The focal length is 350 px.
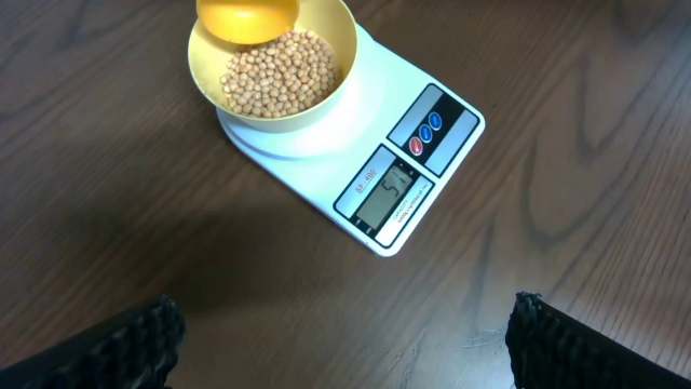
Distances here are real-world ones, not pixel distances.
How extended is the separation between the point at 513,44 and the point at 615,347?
344mm

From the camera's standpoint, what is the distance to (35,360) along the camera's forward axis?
0.197 feet

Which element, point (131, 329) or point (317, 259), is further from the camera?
point (317, 259)

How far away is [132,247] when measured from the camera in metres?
0.281

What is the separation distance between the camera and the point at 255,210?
0.954ft

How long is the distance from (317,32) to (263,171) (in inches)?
4.81

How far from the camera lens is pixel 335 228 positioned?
0.286 metres

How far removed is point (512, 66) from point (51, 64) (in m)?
0.443

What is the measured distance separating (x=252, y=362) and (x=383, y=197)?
158mm

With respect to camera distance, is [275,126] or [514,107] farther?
[514,107]

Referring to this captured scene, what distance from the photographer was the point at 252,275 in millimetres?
275

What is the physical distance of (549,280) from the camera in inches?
10.85

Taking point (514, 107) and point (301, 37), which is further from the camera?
point (514, 107)

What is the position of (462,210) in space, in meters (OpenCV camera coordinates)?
(0.095, 0.013, 0.292)

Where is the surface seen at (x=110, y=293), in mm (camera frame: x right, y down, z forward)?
(-185, 77, 270)

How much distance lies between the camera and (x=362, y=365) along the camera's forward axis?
0.256 metres

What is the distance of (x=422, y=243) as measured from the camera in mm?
283

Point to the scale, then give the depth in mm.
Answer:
[377,108], 292 mm
